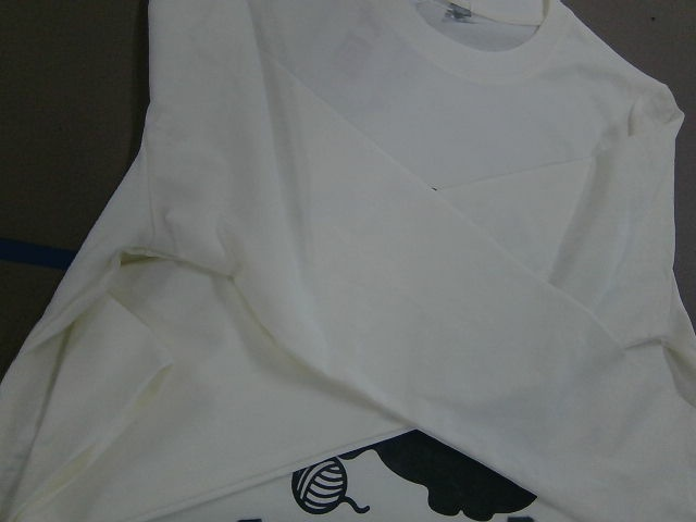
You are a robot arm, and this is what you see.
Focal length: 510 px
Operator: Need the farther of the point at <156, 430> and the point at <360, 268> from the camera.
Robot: The point at <360, 268>
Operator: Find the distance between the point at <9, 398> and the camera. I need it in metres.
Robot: Around 0.225 m
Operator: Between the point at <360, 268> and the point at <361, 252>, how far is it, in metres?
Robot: Around 0.010 m
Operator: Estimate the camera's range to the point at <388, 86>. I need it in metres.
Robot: Around 0.340 m
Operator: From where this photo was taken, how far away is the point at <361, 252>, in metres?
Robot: Around 0.309 m
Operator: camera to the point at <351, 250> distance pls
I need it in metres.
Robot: Around 0.306 m
